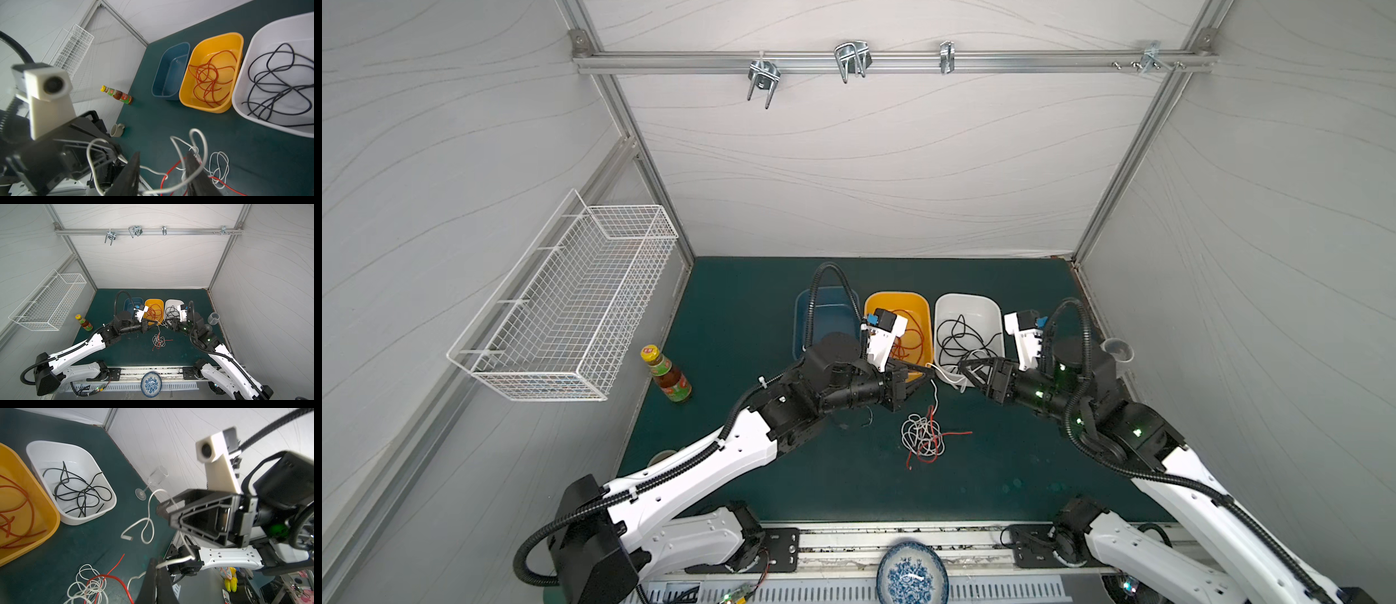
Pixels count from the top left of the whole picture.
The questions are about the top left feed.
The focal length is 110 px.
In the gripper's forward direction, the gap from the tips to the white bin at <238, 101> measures 17.8 centimeters.
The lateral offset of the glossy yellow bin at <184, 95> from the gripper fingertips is 8.7 centimeters to the right.
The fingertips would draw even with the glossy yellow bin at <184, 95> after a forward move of 29.5 centimeters.
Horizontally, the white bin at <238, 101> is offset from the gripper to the right.
